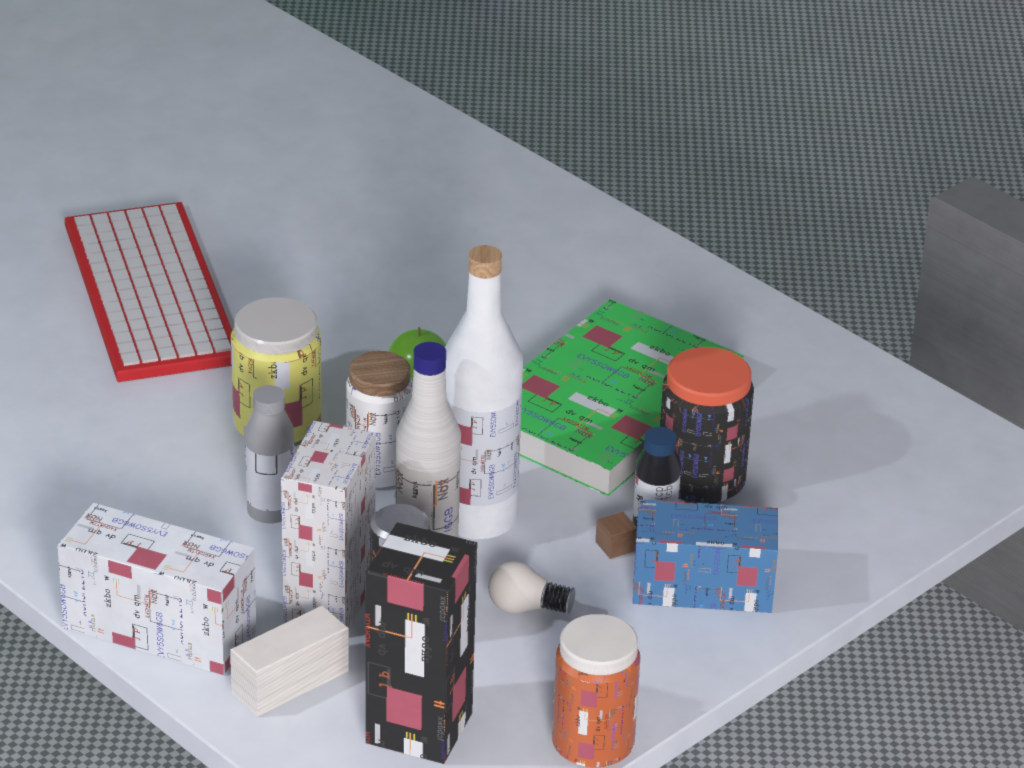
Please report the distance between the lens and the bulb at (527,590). 9.6 feet
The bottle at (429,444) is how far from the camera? 9.6 feet
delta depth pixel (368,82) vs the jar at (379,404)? 2.3 feet
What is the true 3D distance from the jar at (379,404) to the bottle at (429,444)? 0.4 feet
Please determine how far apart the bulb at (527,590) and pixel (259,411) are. 1.0 feet
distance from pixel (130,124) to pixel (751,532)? 3.5 feet
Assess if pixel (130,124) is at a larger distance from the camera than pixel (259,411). Yes
